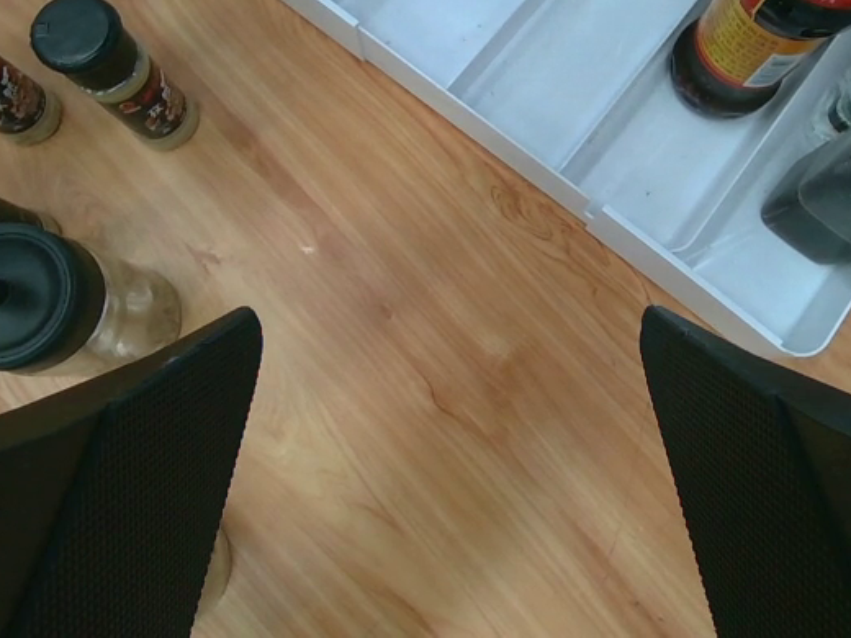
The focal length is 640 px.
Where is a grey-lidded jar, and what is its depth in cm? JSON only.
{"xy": [40, 303], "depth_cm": 25.6}
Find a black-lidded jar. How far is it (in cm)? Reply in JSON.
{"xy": [79, 36], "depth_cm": 28.8}
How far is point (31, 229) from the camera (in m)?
0.264
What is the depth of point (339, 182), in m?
0.385
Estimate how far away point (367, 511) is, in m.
0.343
